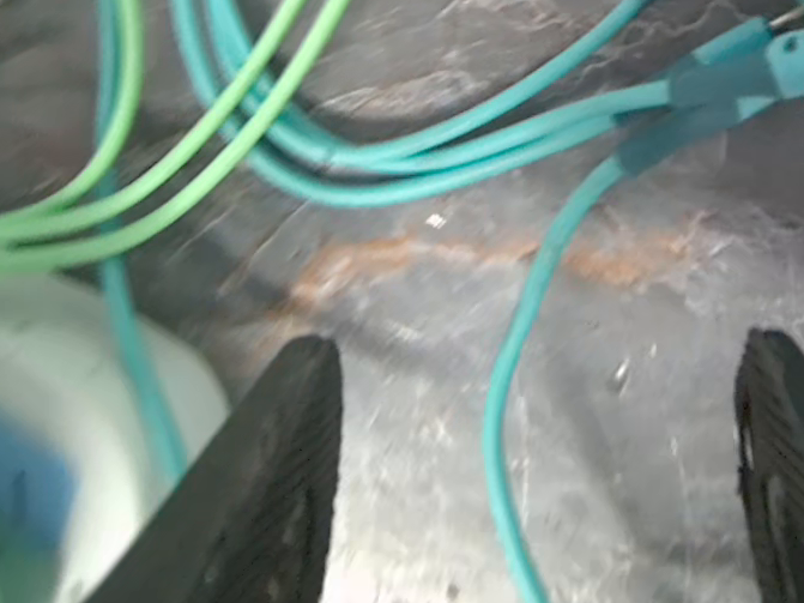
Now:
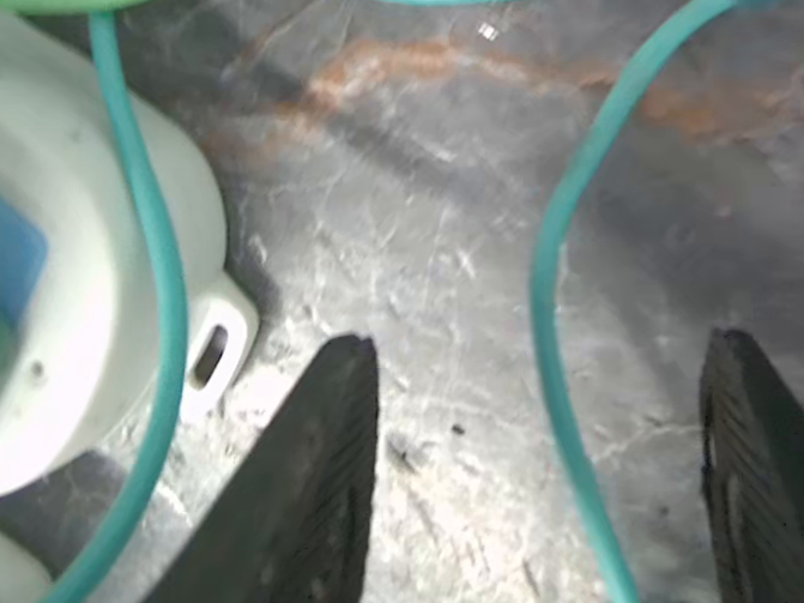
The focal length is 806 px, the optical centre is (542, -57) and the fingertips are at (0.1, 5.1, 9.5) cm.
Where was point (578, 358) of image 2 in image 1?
[547, 506]
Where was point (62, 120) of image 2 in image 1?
[84, 359]
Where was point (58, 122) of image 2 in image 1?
[80, 361]
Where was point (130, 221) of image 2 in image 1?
[142, 438]
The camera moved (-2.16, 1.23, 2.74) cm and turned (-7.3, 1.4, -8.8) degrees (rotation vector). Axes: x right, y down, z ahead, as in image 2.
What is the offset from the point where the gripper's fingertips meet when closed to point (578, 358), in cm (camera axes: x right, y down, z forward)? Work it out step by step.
Match in image 1: (547, 506)
Lens distortion: small
With the camera's turn undone = (547, 506) rotated by (7.3, -1.4, 8.8) degrees = (455, 359)
Disparity in x = 455 − 578 = -123 px
Pixels from centre = 455 − 542 = -87 px
Depth = (focal length × move right − pixels from centre × move ahead) / disparity = (806 × (-2.16) − (-87) × 2.74) / (-123) = (-1740.96 − (-238.38)) / (-123) = -1502.58 / (-123) = 12.2 cm
Right of the camera ≈ 0.6 cm
Down from the camera ≈ 5.9 cm
From the fingertips = (right, down, depth) − fingertips = (0.6, 5.9, 12.2) − (0.1, 5.1, 9.5) = (0.5, 0.8, 2.7) cm
If I closed now, would that point be between the fingertips? no
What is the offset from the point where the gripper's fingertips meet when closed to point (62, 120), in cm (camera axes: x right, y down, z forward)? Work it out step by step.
Match in image 1: (84, 359)
Lens distortion: small, but non-square pixels can throw off triangulation
Depth ≈ 12.2 cm
Right of the camera ≈ -7.3 cm
Down from the camera ≈ 2.5 cm
From the fingertips = (right, down, depth) − fingertips = (-7.3, 2.5, 12.2) − (0.1, 5.1, 9.5) = (-7.4, -2.6, 2.7) cm
If I closed now, would that point be between the fingertips? no
